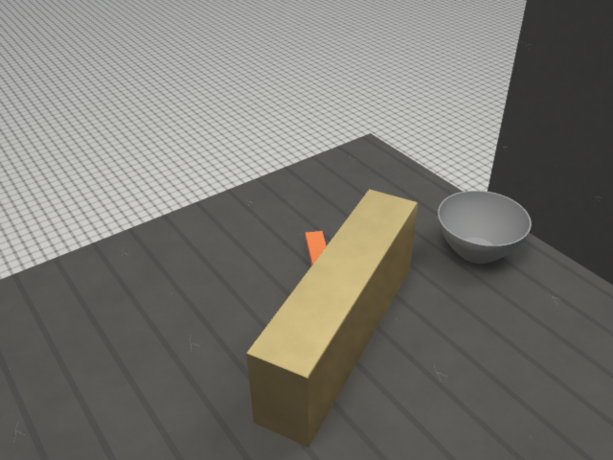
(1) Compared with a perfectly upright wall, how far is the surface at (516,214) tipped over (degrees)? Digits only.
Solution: 17
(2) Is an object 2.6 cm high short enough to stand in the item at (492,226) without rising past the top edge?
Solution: yes
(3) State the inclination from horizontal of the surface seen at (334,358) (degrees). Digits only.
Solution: 90
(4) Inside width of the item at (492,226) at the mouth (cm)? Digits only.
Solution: 10.2
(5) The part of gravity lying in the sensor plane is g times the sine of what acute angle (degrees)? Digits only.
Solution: 51
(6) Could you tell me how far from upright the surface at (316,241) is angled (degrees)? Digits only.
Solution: 90
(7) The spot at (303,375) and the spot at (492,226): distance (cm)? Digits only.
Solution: 37.7
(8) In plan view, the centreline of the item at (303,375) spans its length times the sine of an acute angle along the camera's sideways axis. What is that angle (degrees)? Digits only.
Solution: 28
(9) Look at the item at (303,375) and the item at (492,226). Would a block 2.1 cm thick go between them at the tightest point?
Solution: yes
